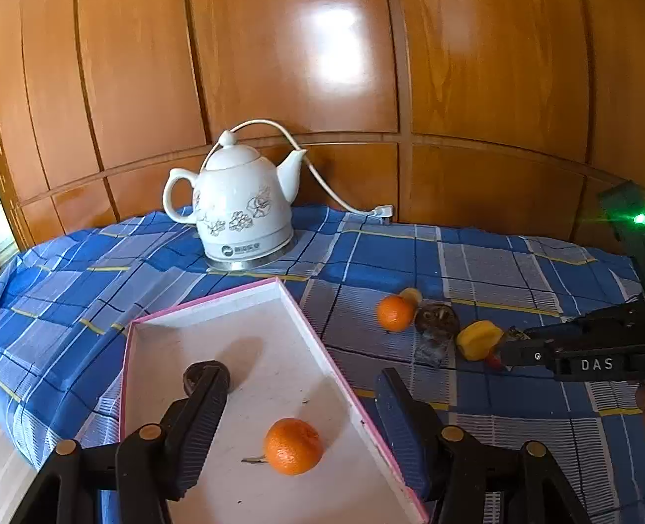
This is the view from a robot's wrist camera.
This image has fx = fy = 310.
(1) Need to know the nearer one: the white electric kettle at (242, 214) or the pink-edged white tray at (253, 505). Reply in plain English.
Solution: Of the white electric kettle at (242, 214) and the pink-edged white tray at (253, 505), the lower depth value goes to the pink-edged white tray.
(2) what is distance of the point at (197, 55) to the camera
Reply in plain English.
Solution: The range from the camera to the point at (197, 55) is 47.0 centimeters.
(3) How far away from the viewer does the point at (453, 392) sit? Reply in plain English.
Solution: The camera sees the point at (453, 392) at a depth of 23.7 centimeters.
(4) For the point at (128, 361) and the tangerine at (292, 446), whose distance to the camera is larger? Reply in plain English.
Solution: Measured from the camera, the farther of the point at (128, 361) and the tangerine at (292, 446) is the point at (128, 361).
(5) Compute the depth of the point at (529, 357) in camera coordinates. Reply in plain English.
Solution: The point at (529, 357) appears at a camera distance of 16.8 centimeters.
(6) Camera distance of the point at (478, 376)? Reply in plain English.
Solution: From where the picture was taken, the point at (478, 376) is about 24.9 centimeters away.
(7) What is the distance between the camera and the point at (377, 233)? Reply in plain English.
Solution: Measured from the camera, the point at (377, 233) is 50.5 centimeters away.
